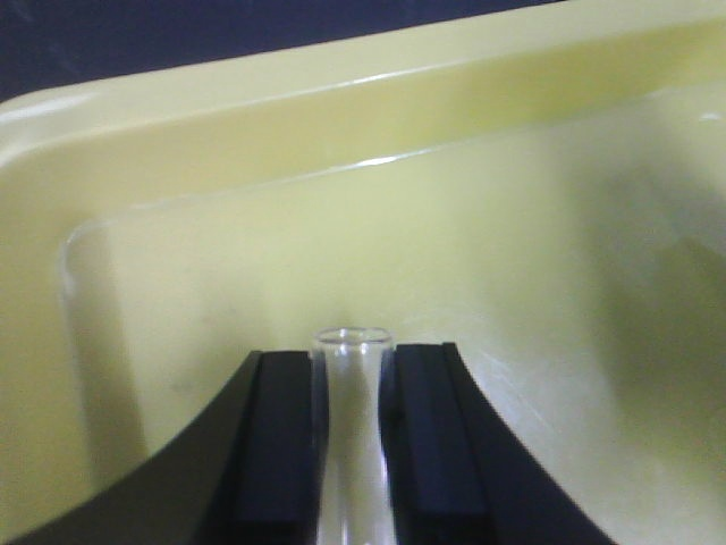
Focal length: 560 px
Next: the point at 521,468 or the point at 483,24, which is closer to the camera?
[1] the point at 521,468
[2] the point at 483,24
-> 1
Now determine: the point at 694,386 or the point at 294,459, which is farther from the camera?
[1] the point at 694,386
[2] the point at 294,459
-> 1
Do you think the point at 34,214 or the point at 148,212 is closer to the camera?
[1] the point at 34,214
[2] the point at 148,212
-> 1
